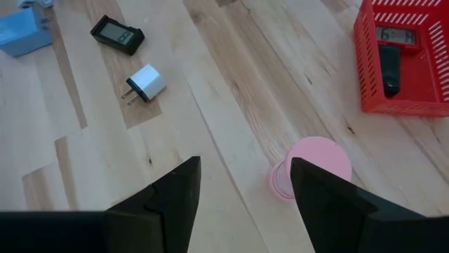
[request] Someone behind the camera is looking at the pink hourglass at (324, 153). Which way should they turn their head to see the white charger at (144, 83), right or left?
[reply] left
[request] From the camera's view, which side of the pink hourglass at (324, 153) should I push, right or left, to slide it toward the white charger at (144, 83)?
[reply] right
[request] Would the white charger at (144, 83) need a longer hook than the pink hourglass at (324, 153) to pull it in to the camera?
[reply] yes
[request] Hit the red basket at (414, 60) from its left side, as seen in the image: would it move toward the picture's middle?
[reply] no
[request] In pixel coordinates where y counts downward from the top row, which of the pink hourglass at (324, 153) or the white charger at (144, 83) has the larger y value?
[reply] the pink hourglass
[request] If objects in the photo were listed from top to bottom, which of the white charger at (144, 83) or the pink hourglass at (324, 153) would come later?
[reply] the pink hourglass
